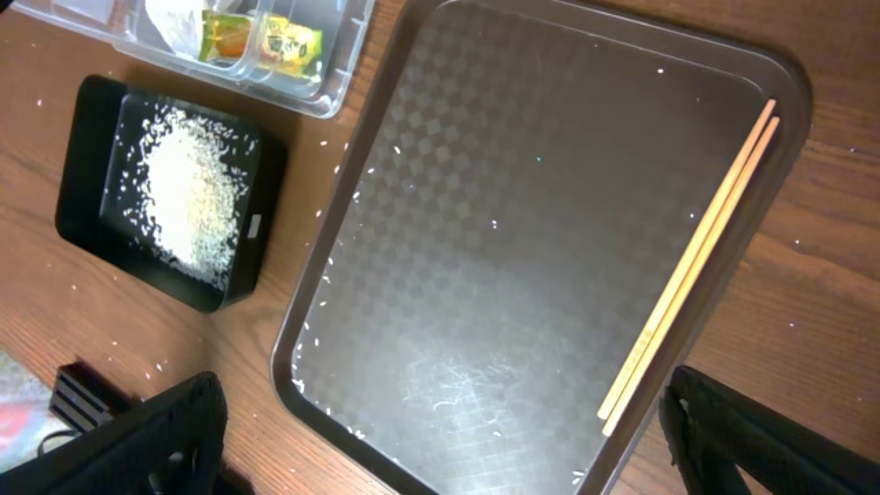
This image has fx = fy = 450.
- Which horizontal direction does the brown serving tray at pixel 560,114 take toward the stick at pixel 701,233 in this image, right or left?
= right
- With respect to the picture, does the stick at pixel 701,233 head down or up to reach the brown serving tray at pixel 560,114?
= up
